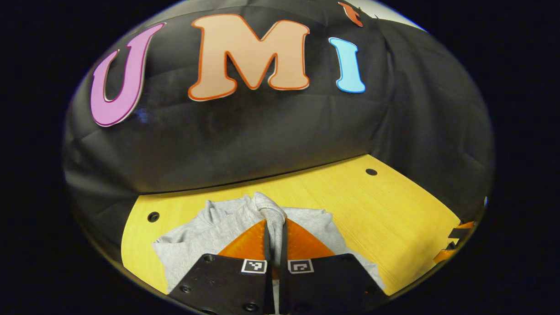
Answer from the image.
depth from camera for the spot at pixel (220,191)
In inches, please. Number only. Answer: 17.7
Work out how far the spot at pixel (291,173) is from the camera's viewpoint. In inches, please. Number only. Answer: 21.3
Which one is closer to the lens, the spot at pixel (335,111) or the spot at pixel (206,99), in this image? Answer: spot at pixel (206,99)
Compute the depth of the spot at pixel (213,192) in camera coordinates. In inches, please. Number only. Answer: 17.2
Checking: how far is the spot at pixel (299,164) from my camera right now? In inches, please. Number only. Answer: 20.3
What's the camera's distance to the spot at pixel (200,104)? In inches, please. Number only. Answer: 11.9
